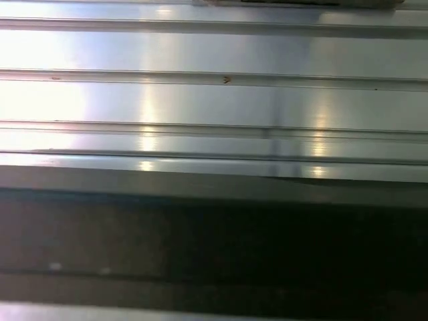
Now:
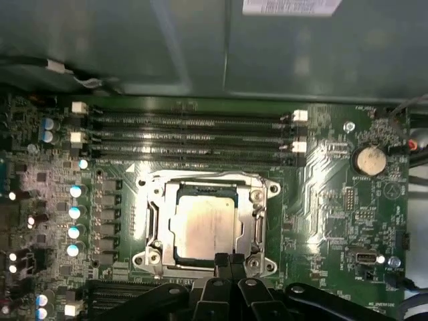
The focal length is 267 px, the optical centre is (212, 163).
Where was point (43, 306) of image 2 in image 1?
out of view
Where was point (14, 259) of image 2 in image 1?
out of view
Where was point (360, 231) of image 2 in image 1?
out of view
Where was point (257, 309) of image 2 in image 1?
on the gripper
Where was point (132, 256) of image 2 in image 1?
out of view
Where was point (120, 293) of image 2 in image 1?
out of view
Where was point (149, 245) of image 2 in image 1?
out of view
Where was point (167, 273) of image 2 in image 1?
out of view
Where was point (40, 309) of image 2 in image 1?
out of view
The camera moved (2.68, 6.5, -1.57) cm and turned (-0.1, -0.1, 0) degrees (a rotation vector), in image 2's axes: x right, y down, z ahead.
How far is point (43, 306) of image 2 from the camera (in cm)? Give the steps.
In image 1: out of view, so can't triangulate
Depth ≈ 18.5 cm
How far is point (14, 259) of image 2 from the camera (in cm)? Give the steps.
In image 1: out of view, so can't triangulate
Depth ≈ 18.0 cm
